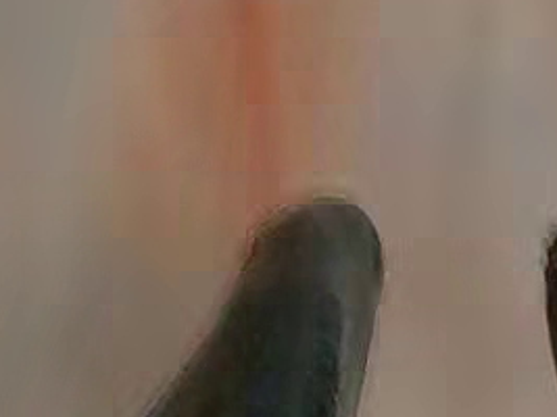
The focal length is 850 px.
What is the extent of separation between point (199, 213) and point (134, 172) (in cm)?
1.2

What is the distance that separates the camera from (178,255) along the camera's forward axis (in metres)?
0.140

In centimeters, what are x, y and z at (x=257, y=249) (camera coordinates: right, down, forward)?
(-0.2, 0.5, 9.5)

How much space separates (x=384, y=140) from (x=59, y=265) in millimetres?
56

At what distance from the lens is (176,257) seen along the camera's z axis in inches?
5.54

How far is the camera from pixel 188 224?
0.138 metres

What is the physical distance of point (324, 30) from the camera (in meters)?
0.121

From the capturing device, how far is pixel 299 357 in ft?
0.212

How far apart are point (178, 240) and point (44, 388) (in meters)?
0.041

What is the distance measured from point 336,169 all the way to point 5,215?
51 mm

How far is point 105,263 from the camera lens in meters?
0.140

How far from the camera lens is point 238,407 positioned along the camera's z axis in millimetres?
60

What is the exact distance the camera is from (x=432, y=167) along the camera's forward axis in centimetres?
13.4

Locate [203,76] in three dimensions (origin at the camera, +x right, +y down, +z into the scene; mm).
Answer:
(-11, -19, 123)

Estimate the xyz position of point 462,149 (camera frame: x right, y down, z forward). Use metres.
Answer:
(0.029, -0.010, 0.133)

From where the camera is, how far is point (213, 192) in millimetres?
135
